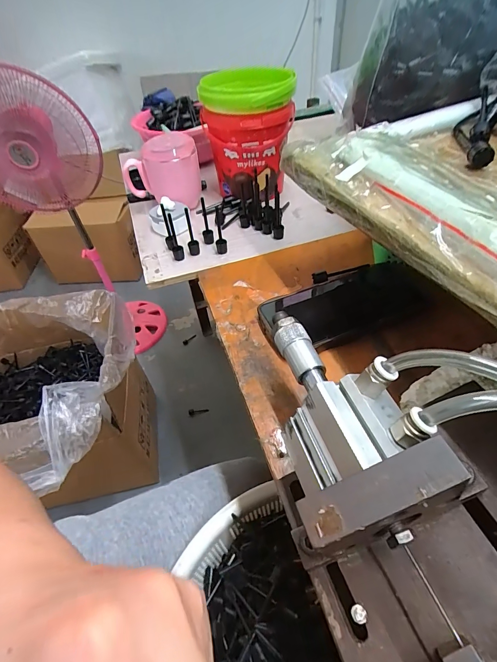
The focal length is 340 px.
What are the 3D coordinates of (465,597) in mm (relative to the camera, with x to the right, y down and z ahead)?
(106, 130, 164)

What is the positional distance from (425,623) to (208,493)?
32.3 cm

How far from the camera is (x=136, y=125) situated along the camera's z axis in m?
0.592

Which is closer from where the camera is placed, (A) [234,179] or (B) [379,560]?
(B) [379,560]

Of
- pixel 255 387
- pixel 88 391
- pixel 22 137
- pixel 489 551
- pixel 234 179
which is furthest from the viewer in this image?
pixel 22 137

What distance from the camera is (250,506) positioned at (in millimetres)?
399

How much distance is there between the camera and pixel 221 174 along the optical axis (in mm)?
518

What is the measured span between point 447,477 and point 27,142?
102.2cm

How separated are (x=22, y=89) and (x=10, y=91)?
40mm

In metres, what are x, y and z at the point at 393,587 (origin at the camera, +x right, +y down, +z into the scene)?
(0.076, 0.134, 0.175)

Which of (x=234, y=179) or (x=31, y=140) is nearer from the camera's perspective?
(x=234, y=179)

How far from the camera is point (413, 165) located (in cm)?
24.7

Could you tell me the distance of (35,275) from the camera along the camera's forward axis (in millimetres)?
1689

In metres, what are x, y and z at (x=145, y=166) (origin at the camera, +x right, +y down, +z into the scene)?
(-0.152, -0.244, 0.497)

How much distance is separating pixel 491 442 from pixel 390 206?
6.34 inches

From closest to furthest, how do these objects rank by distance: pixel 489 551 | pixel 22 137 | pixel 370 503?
1. pixel 370 503
2. pixel 489 551
3. pixel 22 137

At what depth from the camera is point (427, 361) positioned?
6.43 inches

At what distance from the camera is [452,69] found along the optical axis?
0.341 m

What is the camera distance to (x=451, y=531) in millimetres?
179

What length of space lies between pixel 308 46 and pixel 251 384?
5.313 feet

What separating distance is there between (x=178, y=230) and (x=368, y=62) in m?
0.305

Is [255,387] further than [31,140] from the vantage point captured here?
No

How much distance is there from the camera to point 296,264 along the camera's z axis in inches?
16.25
